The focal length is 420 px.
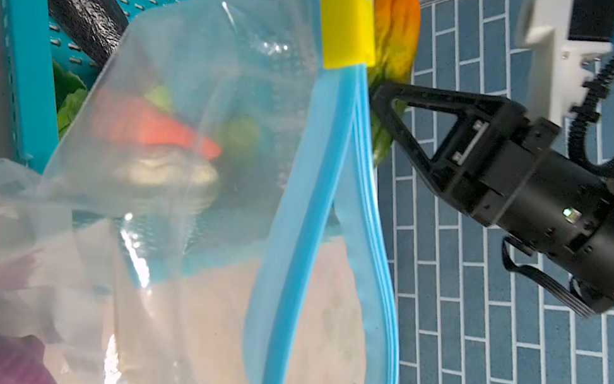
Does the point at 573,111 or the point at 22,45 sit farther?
the point at 573,111

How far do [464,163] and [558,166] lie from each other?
0.183 ft

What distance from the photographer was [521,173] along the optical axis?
0.24 metres

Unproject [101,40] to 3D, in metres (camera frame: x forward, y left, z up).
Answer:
(0.268, 0.134, 0.090)

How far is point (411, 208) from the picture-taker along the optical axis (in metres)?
0.85

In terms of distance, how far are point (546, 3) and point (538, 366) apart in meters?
0.65

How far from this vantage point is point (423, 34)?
2.799ft

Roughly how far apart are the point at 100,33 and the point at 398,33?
0.19 m

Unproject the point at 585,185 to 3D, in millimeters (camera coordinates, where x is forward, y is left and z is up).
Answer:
(261, -160, 2)

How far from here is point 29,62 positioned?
0.589 ft

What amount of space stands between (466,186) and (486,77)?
2.008ft

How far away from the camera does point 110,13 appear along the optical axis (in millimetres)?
271

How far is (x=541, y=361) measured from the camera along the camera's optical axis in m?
0.73

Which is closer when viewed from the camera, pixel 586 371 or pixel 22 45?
pixel 22 45

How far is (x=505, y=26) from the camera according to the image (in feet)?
2.58

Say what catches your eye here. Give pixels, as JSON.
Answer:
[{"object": "yellow slider", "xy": [344, 26]}, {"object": "blue zipper", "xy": [293, 230]}]

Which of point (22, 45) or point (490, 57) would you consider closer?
point (22, 45)

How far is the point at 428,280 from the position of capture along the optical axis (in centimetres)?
83.0
